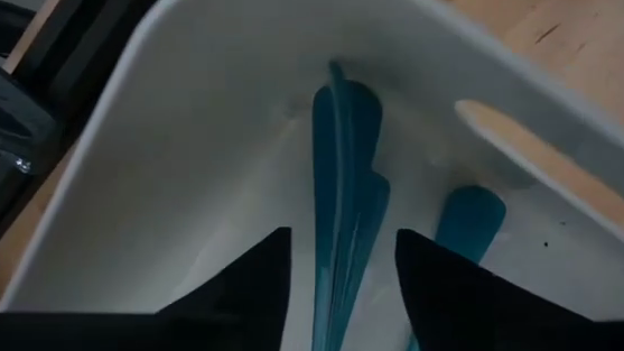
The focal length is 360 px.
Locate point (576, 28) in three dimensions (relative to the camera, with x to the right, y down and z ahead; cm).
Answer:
(7.8, -4.3, 10.6)

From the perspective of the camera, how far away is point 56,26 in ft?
0.39

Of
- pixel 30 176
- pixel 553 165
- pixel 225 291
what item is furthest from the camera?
pixel 30 176

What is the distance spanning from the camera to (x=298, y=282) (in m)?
0.13

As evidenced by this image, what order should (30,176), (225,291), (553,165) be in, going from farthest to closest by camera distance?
1. (30,176)
2. (553,165)
3. (225,291)

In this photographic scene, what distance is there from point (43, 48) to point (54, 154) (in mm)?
36

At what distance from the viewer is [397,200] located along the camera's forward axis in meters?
0.12

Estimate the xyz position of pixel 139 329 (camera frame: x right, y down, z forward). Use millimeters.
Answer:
(-16, 15, 34)

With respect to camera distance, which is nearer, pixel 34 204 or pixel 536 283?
pixel 536 283

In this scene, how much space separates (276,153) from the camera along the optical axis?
0.421ft

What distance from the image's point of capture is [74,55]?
0.403 ft

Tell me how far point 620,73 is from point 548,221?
48mm

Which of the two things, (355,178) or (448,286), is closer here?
(448,286)

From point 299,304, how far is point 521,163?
8.9 centimetres

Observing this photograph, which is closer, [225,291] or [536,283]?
[225,291]

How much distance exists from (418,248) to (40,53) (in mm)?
135

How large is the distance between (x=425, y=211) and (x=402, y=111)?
3.4cm

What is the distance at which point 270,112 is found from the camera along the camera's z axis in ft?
0.41

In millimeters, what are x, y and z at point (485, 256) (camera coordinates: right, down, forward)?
(58, 27, 119)

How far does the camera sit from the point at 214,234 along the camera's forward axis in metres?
0.14

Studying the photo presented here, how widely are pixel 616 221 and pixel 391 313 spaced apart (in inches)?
3.07

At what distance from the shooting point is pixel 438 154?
11.8 centimetres

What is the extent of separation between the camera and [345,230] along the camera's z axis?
119mm
